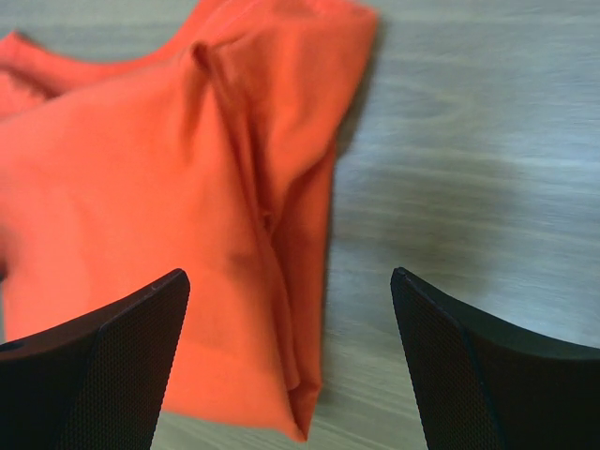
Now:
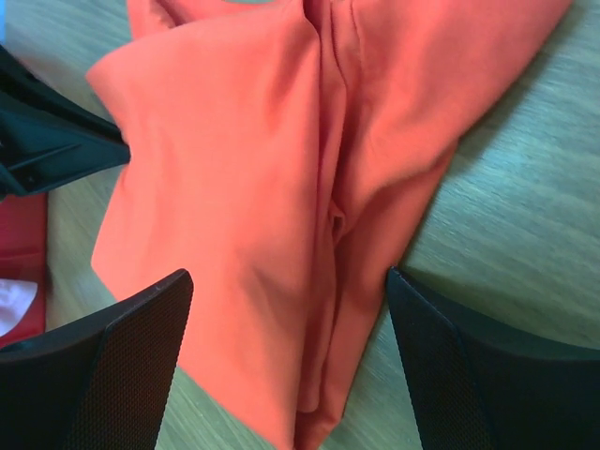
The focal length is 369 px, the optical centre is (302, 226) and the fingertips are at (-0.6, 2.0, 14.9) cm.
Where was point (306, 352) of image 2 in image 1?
[277, 334]
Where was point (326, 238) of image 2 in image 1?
[263, 235]
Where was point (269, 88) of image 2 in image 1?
[179, 128]
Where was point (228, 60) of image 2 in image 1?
[133, 112]
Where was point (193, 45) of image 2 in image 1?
[89, 109]
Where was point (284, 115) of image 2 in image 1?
[199, 145]
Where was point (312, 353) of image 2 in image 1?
[283, 336]
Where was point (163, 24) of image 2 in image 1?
[34, 98]
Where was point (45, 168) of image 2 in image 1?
out of view
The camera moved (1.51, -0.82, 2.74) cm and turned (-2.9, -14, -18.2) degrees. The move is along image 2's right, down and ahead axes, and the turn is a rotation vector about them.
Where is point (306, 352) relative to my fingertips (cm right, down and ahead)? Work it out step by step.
Match in image 1: (277, 334)
Lens distortion: small
Without the rotation = (277, 334) rotated by (2.9, 14, 18.2) degrees = (337, 316)
Shift in y = 316 - 352 = -36 px
Pixels from centre = 316 - 226 = 90 px
Depth = (focal length × move down - pixels from centre × move ahead) / shift = (369 × (-0.82) - 90 × 2.74) / (-36) = (-302.58 - 246.6) / (-36) = -549.18 / (-36) = 15.3 cm
Right of the camera = (x - centre x) × depth / focal length = (306 - 302) × 15.3 / 369 = 0.2 cm
Down from the camera = (y - centre y) × depth / focal length = (352 - 226) × 15.3 / 369 = 5.2 cm
Offset = (right, down, depth) - fingertips = (0.2, 5.2, 15.3) - (-0.6, 2.0, 14.9) = (0.8, 3.2, 0.4) cm
Between the fingers? no
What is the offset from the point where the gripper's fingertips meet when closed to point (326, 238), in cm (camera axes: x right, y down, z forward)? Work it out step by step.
Match in image 1: (263, 235)
Lens distortion: small
Without the rotation = (263, 235) rotated by (2.9, 14, 18.2) degrees = (354, 218)
Shift in x = 354 - 326 = 28 px
Pixels from centre = 354 - 302 = 52 px
Depth = (focal length × move right - pixels from centre × move ahead) / shift = (369 × 1.51 - 52 × 2.74) / 28 = (557.19 - 142.48) / 28 = 414.71 / 28 = 14.8 cm
Right of the camera = (x - centre x) × depth / focal length = (326 - 302) × 14.8 / 369 = 1.0 cm
Down from the camera = (y - centre y) × depth / focal length = (238 - 226) × 14.8 / 369 = 0.5 cm
Offset = (right, down, depth) - fingertips = (1.0, 0.5, 14.8) - (-0.6, 2.0, 14.9) = (1.6, -1.5, -0.1) cm
Between the fingers? maybe
